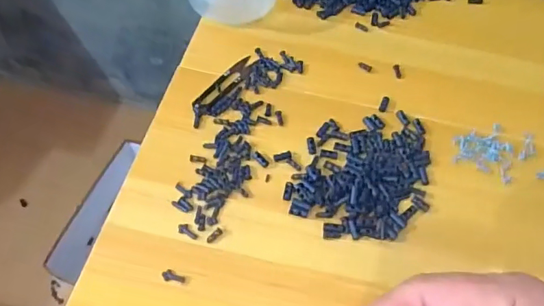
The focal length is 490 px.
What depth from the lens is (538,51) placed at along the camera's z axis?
58.3 centimetres

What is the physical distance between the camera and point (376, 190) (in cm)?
47.6

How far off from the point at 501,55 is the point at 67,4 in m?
0.788

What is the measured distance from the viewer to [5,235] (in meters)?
0.995

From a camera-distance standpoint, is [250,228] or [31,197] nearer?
[250,228]

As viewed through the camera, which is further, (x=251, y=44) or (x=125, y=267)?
(x=251, y=44)

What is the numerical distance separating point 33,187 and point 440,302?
1.031m

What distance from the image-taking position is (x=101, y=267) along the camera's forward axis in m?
0.438

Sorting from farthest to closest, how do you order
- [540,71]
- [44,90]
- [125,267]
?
[44,90] > [540,71] > [125,267]

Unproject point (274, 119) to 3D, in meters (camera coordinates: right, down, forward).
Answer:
(0.003, -0.036, 0.528)

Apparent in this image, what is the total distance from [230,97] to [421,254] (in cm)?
25.6

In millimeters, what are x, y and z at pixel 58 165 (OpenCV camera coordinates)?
(-465, 26, 1073)

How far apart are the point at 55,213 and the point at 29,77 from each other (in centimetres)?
34.6

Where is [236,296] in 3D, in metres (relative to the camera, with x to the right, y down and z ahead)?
(-0.032, 0.126, 0.434)

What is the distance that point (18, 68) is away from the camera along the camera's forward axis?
115.8 cm

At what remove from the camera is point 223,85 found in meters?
0.552

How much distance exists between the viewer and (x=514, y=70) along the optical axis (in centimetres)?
57.6

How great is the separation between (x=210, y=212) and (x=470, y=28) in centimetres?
39.7

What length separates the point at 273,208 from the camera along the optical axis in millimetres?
473

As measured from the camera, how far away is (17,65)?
1.161m

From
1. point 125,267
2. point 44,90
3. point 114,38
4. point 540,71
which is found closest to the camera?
point 125,267

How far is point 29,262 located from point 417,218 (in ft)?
2.691

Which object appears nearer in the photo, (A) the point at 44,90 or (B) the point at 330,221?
(B) the point at 330,221
